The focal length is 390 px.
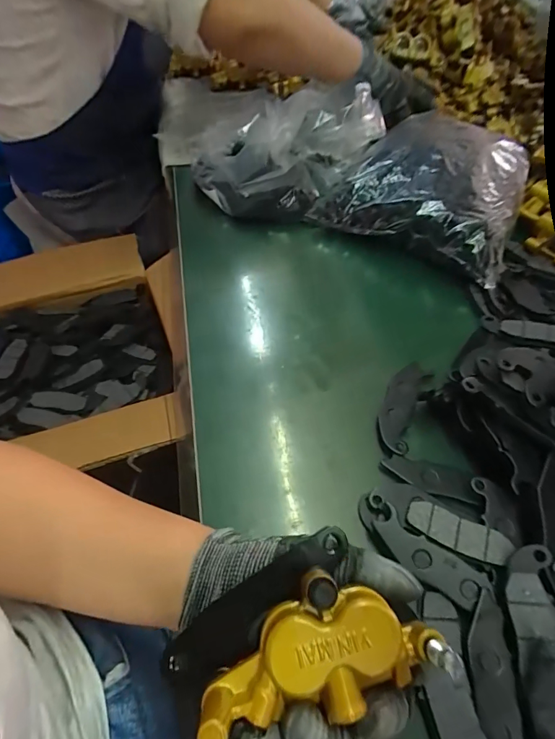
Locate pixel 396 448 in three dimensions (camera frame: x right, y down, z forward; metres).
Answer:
(0.100, 0.066, 0.327)

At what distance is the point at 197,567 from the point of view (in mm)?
228

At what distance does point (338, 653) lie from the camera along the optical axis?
0.559 ft

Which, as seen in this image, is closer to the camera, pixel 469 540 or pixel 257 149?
pixel 469 540

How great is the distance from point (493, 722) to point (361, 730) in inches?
4.29

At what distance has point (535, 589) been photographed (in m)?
0.243

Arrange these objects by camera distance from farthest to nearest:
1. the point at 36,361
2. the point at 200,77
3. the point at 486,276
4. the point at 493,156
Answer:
1. the point at 200,77
2. the point at 36,361
3. the point at 493,156
4. the point at 486,276

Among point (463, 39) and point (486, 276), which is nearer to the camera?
point (486, 276)

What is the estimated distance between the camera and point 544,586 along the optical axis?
24.8cm

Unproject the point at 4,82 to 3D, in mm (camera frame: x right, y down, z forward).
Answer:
(-398, -419, 569)

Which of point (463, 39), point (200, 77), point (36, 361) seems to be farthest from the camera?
point (200, 77)

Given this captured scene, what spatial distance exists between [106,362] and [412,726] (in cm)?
55.8

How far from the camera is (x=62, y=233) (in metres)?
0.737

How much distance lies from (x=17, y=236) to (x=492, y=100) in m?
1.187

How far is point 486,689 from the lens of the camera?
229 millimetres

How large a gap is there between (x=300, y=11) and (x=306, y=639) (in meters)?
0.767

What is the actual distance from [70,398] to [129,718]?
0.381 m

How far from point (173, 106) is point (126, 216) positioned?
0.686 ft

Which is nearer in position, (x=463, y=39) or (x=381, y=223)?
(x=381, y=223)

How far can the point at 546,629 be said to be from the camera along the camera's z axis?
235 millimetres

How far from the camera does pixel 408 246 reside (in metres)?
0.469

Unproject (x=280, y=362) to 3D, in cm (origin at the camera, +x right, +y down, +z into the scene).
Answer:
(0.3, -0.7, 38.5)

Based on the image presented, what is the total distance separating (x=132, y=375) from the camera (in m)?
0.549
